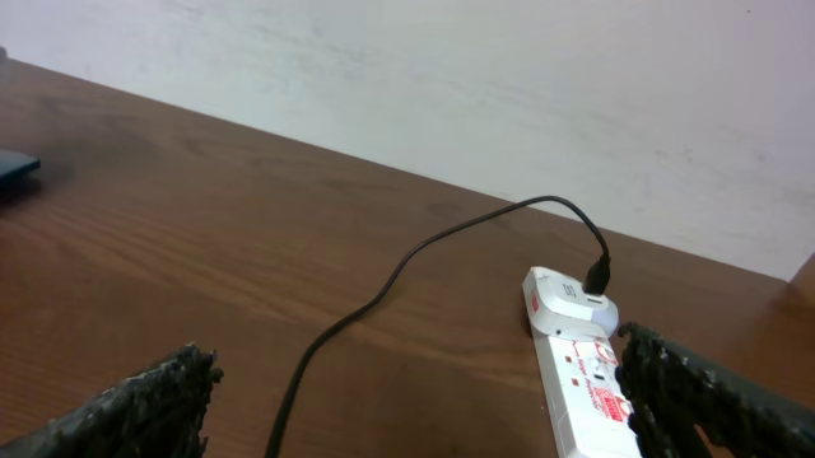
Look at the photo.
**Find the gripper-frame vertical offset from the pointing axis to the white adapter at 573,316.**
The TCP, moving up or down in the gripper's frame to center on the white adapter at 573,316, needs to go 5.1 in down.

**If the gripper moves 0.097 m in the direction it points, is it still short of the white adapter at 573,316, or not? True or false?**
True.

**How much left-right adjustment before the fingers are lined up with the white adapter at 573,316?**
Measured sideways from the fingers, the position of the white adapter at 573,316 is 5.3 in right.

